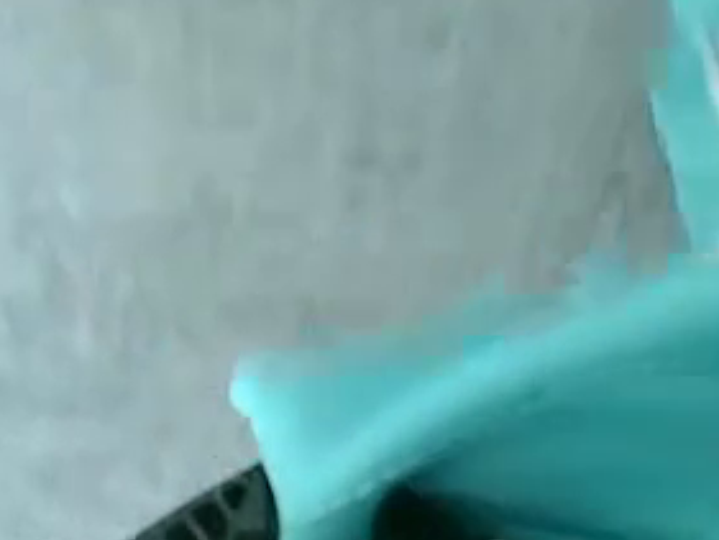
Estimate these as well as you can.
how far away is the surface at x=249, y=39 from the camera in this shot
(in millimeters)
About 355mm.
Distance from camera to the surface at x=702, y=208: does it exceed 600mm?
No.
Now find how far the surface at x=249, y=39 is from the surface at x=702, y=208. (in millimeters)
About 149mm.
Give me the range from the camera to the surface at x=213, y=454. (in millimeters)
About 332mm.
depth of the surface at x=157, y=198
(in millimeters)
About 354mm.
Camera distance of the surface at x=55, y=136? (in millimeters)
About 369mm.
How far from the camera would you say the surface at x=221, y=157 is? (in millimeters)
About 350mm.
